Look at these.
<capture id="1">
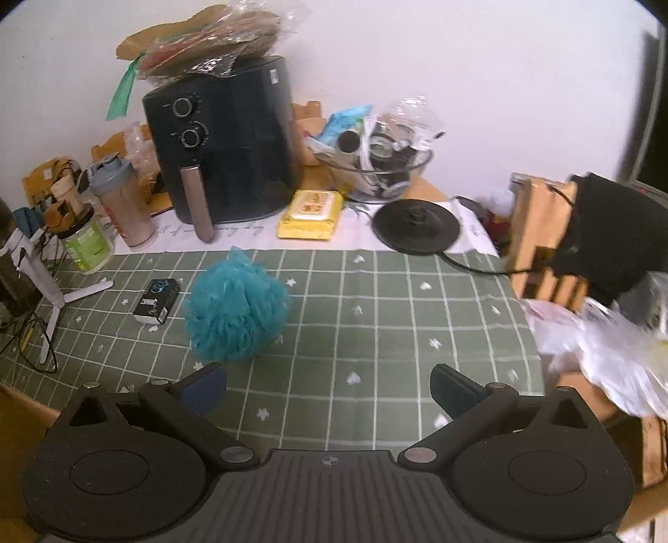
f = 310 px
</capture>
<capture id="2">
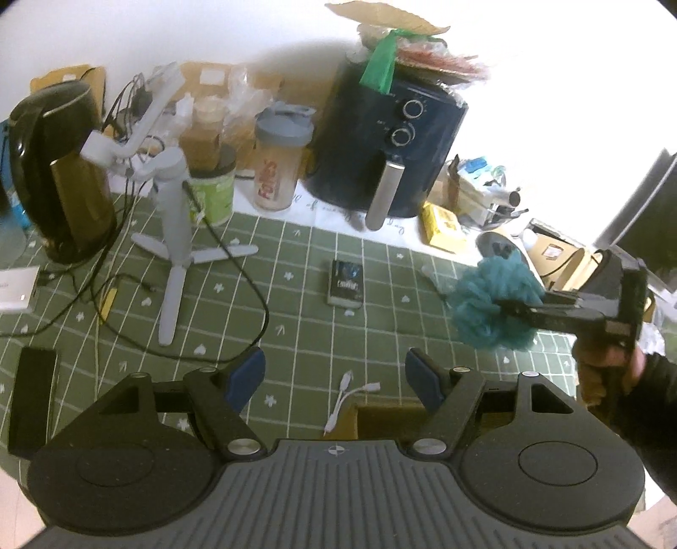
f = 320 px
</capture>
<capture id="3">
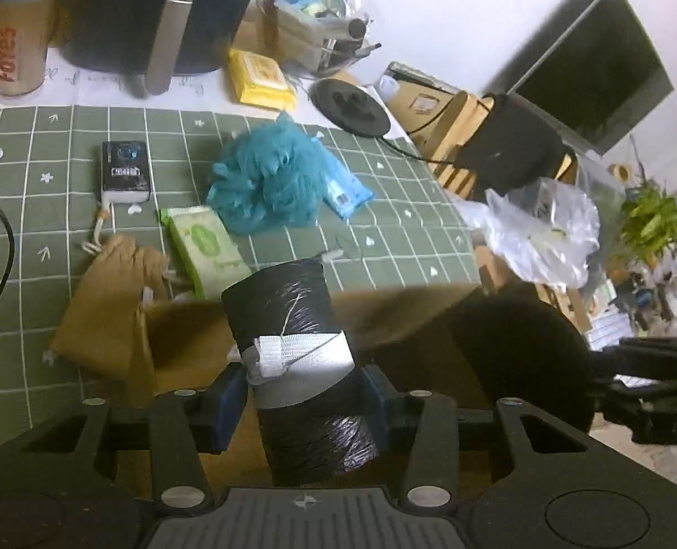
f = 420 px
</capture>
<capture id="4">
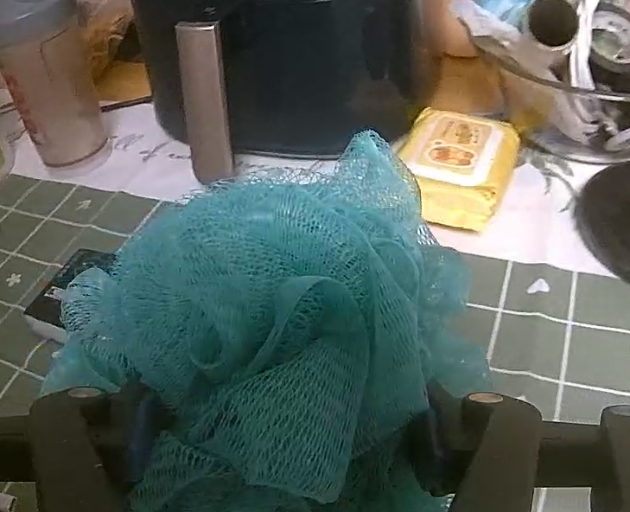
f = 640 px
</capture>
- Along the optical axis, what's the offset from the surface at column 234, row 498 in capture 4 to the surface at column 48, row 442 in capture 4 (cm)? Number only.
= -2.6
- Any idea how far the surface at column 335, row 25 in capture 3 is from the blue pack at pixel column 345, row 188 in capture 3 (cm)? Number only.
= 24.4
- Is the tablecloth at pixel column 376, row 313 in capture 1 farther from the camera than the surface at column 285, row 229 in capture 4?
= yes
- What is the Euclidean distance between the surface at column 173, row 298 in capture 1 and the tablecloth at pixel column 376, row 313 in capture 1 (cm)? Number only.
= 30.7
